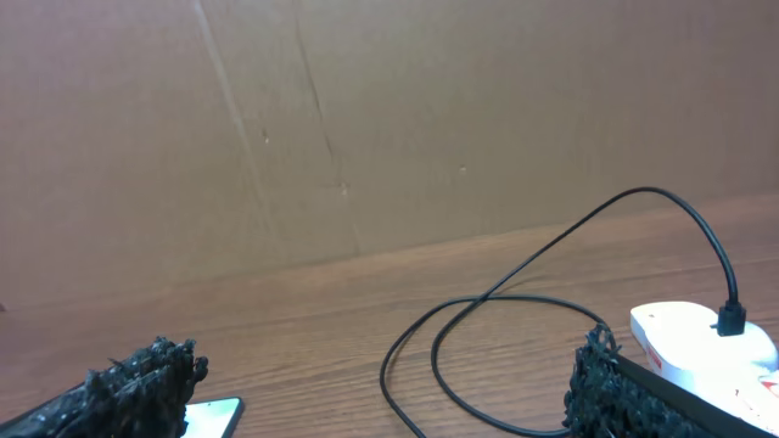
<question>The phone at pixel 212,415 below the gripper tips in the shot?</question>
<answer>Yes.</answer>
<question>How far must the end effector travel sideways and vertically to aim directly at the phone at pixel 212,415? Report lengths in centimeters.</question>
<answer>17.5 cm to the left, 27.2 cm down.</answer>
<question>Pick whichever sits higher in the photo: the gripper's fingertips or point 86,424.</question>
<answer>The gripper's fingertips.</answer>
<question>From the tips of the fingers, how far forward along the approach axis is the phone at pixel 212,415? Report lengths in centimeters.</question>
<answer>20.1 cm.</answer>
